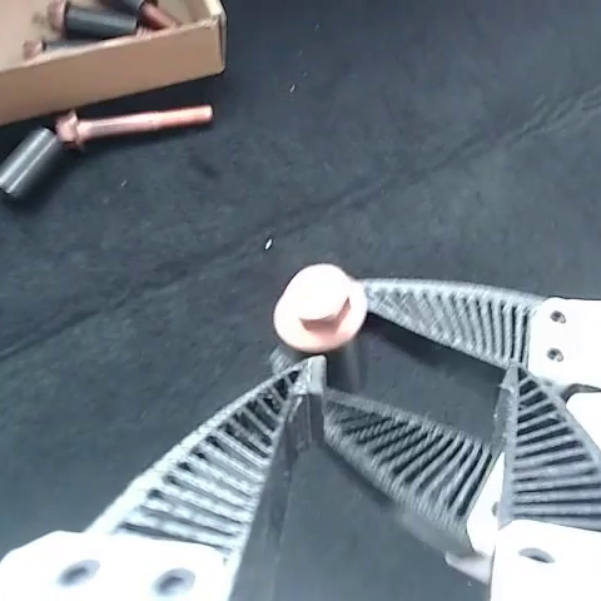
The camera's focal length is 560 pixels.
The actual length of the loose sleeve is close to 3.8 cm.
